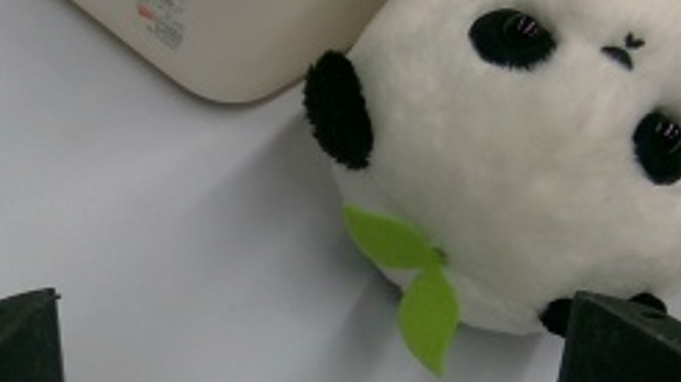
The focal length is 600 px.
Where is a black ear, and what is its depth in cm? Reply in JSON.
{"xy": [333, 92], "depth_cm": 19.0}
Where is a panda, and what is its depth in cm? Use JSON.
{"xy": [535, 106], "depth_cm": 16.8}
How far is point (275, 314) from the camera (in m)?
0.226
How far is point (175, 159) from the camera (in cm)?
25.8
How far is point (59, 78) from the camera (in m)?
0.270
